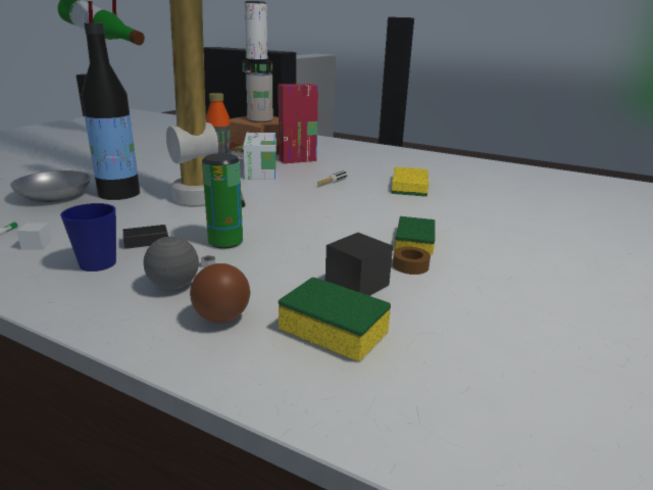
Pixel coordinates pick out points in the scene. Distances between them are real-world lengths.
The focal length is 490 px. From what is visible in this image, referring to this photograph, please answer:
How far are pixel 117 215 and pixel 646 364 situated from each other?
31.05 inches

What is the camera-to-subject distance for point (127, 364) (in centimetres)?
48.7

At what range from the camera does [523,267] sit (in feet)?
2.330

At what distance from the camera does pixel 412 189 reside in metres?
0.989

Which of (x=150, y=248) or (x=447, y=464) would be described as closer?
(x=447, y=464)

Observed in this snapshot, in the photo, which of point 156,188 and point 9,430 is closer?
point 156,188

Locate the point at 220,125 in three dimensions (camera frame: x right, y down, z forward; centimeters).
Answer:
(-23.2, -26.4, 108.1)

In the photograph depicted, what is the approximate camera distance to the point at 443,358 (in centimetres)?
51.1

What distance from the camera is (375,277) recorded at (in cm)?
62.0

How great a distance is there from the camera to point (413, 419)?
43.2 centimetres

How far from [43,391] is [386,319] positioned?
158.5 cm

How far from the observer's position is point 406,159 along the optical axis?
125.5 cm

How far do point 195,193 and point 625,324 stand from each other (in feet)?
2.262

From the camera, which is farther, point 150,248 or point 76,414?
point 76,414

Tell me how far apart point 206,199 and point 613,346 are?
0.549m

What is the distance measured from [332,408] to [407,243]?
35.4 centimetres

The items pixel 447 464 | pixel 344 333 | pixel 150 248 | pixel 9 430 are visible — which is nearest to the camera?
pixel 447 464

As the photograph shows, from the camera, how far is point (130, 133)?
0.899 meters

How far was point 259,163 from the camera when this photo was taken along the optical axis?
1.047 meters

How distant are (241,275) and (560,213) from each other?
66.0cm

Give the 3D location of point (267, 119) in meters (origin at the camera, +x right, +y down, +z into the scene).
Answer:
(-0.153, -0.326, 1.283)

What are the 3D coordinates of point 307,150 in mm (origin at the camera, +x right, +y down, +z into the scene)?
(-46, -229, 1194)

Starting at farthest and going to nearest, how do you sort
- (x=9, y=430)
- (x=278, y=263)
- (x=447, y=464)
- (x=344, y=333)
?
(x=9, y=430) > (x=278, y=263) > (x=344, y=333) > (x=447, y=464)
